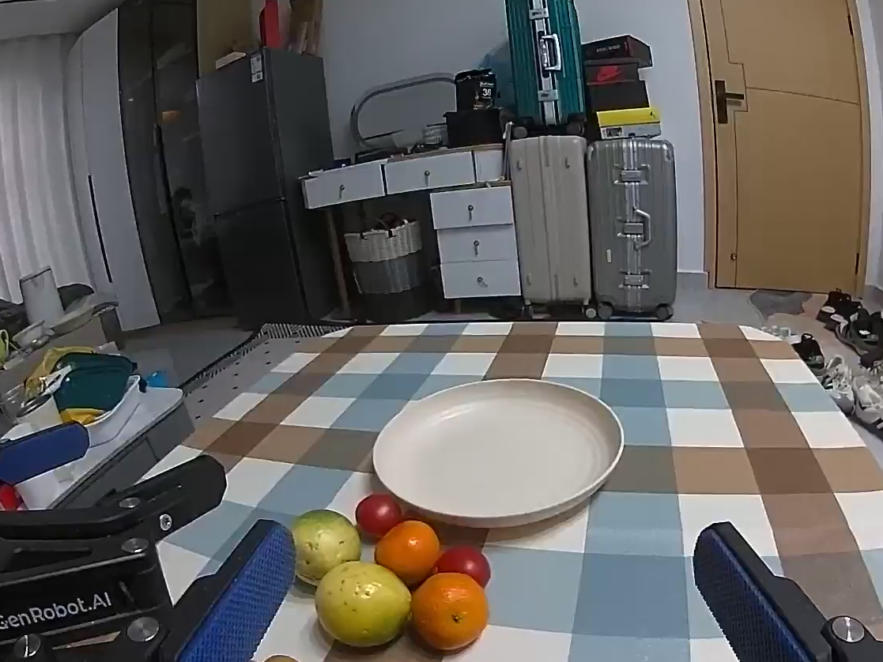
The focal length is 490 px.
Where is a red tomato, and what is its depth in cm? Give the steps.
Pixel: (465, 560)
Edges: (440, 555), (490, 571)
Apparent size = sqrt((490 - 440)**2 + (571 - 555)**2) = 52 px
True size ~ 3.0 cm
Distance = focal length * true size / apparent size = 490 * 3.0 / 52 = 28.3 cm
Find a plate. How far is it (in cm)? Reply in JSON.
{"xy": [487, 453], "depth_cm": 40.3}
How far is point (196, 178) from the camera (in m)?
2.156
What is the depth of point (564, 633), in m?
0.241
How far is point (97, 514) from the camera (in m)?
0.096
